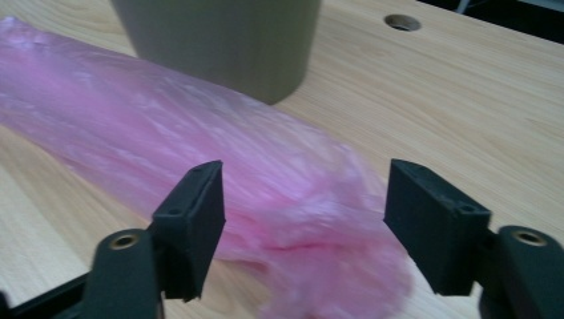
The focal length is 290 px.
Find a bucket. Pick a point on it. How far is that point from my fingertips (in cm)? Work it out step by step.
Where the fingertips would meet: pixel (304, 176), depth ≈ 11.2 cm
Bucket: pixel (220, 40), depth ≈ 21.4 cm
Ahead = object depth − fingertip depth = 21.4 − 11.2 = 10.2 cm
Right of the fingertips ≈ -5.4 cm
Down from the fingertips ≈ -9.5 cm
Straight-line distance = √(ahead² + right² + down²) = √(10.2² + (-5.4)² + (-9.5)²) = 14.9 cm
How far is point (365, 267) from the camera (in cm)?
17.1
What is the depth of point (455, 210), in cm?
6.8
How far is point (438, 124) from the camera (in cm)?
25.9
